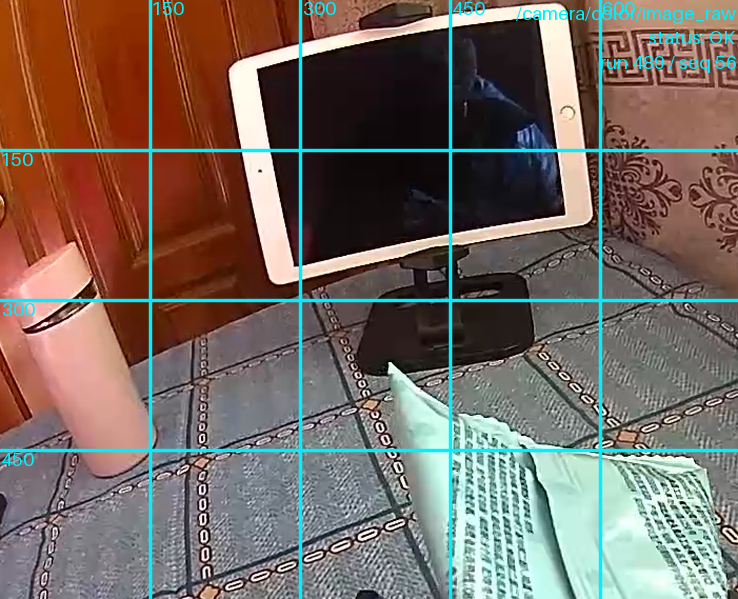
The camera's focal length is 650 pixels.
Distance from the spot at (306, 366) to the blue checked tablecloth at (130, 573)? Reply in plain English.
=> Around 22.6 centimetres, point to point.
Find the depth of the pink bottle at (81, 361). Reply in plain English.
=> It's 43.0 centimetres away.
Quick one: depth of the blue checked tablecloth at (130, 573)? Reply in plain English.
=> Around 35.1 centimetres.
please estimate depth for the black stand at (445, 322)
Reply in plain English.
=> I'd estimate 48.6 centimetres.
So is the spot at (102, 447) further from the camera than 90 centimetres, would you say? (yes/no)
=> No
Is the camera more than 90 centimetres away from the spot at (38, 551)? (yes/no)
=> No
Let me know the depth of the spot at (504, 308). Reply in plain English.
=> Close to 52.2 centimetres.
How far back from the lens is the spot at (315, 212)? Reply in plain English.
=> About 46.3 centimetres.
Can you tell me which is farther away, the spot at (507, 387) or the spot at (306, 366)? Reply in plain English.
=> Farther: the spot at (306, 366)
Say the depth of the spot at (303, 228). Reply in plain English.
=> Roughly 46.7 centimetres.
